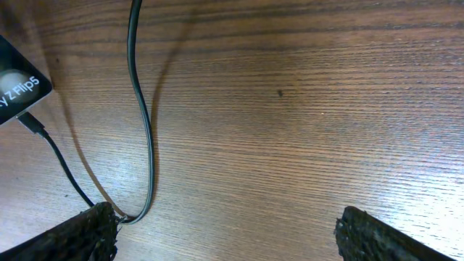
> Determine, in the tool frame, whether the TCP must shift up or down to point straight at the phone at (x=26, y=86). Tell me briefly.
The gripper should go up.
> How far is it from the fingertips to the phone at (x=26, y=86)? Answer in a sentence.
The distance from the fingertips to the phone at (x=26, y=86) is 19.7 centimeters.
